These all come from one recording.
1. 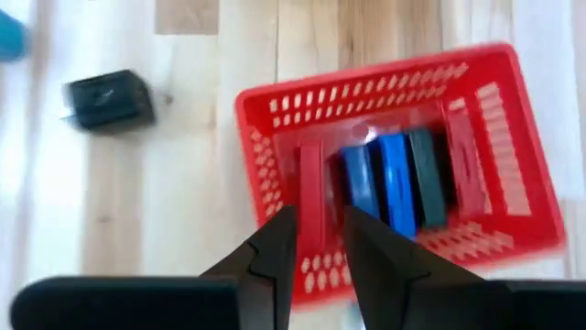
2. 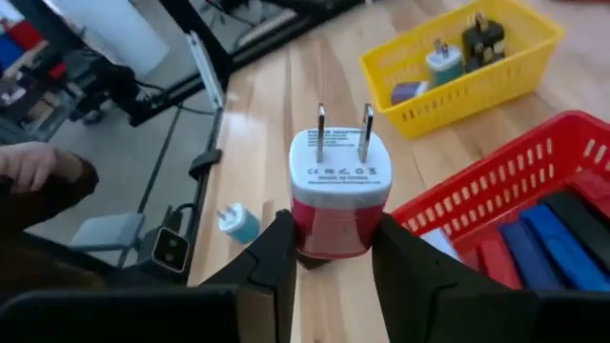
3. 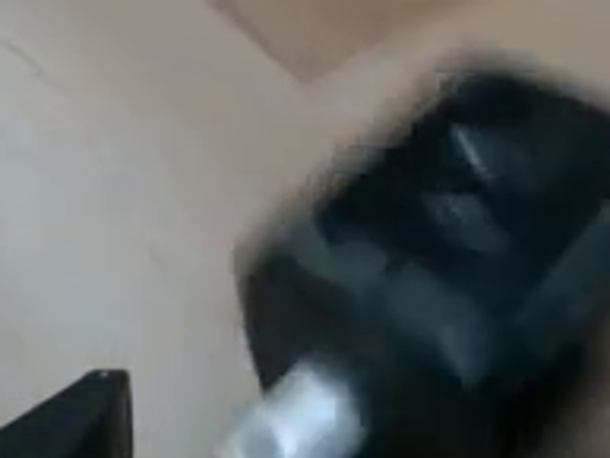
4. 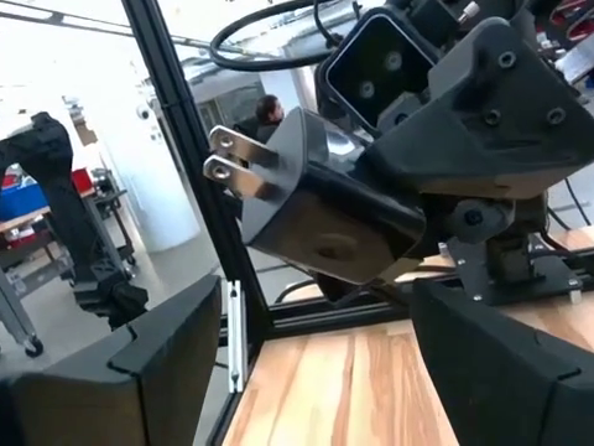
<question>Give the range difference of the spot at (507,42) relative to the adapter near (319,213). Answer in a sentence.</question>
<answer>Compared with the adapter near (319,213), the spot at (507,42) is farther from the lens by 0.036 m.</answer>
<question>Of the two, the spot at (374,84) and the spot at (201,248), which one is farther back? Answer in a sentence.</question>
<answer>Measured from the camera, the farther of the spot at (374,84) and the spot at (201,248) is the spot at (201,248).</answer>
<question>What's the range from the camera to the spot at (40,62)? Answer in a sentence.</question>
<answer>Relative to the camera, the spot at (40,62) sits at a depth of 3.495 m.</answer>
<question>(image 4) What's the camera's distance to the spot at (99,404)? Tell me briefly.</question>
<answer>The depth of the spot at (99,404) is 0.047 m.</answer>
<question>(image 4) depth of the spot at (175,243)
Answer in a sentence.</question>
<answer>The range from the camera to the spot at (175,243) is 4.118 m.</answer>
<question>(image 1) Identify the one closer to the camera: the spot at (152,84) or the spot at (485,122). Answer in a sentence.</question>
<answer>For the spot at (152,84) versus the spot at (485,122), closer to the camera is the spot at (485,122).</answer>
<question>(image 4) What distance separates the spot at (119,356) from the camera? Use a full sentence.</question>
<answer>The camera's distance to the spot at (119,356) comes out to 0.062 m.</answer>
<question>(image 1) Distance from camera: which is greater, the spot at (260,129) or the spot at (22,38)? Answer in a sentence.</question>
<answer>Of the two, the spot at (260,129) and the spot at (22,38), the farther is the spot at (22,38).</answer>
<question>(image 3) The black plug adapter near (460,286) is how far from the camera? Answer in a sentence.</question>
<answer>The camera's distance to the black plug adapter near (460,286) comes out to 0.090 m.</answer>
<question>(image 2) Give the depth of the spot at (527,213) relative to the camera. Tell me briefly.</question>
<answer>The spot at (527,213) is at a depth of 0.193 m.</answer>
